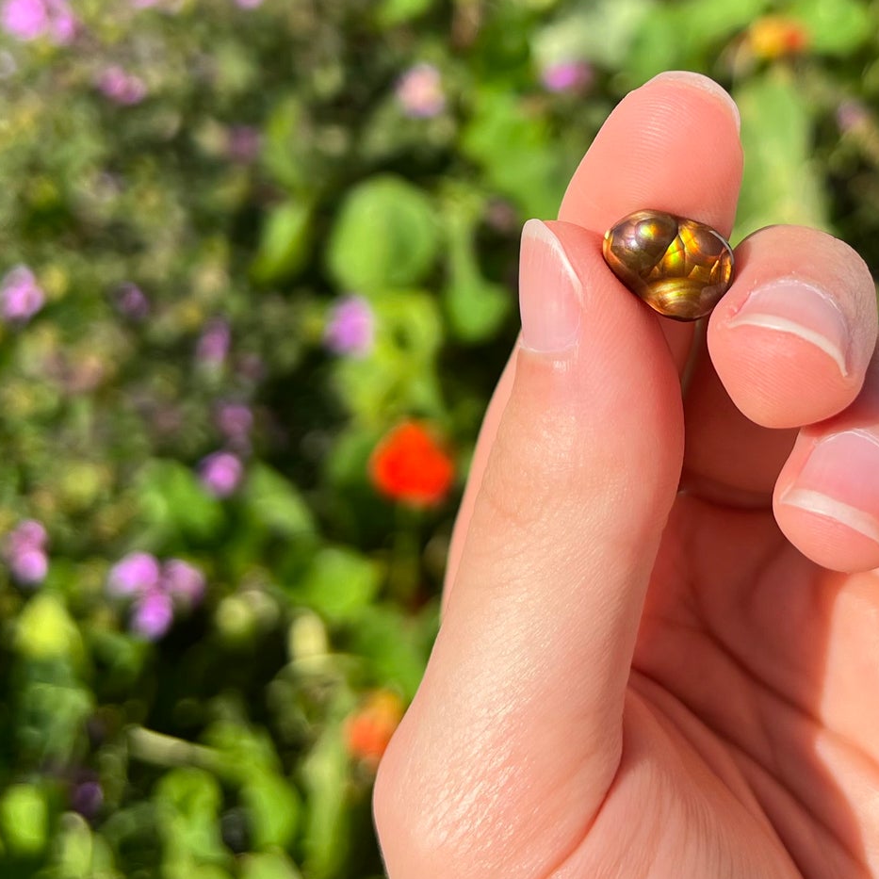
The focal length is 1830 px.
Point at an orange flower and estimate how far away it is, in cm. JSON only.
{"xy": [412, 467], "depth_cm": 87.2}
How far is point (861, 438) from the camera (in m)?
0.59
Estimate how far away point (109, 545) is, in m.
0.92
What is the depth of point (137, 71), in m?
1.03
